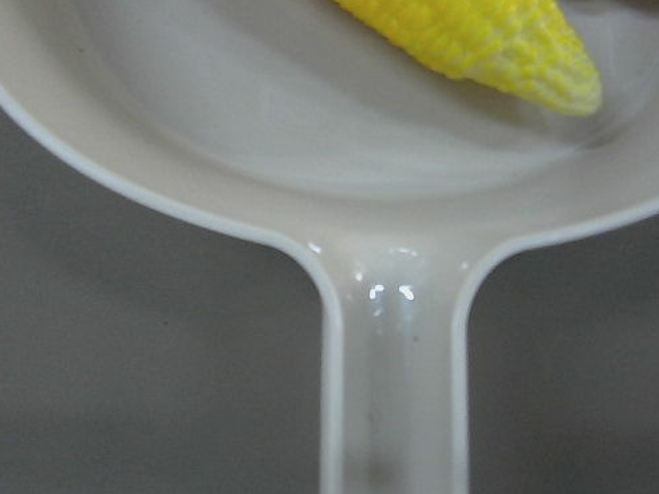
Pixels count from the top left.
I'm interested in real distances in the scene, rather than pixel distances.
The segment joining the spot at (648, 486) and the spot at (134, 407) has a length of 182mm.
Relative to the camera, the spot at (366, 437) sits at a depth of 145mm.
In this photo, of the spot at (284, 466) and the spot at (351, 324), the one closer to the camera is the spot at (351, 324).
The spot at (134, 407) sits 208mm from the camera.
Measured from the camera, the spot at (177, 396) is 208mm away.
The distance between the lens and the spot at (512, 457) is 213mm.
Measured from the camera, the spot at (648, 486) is 218mm away.
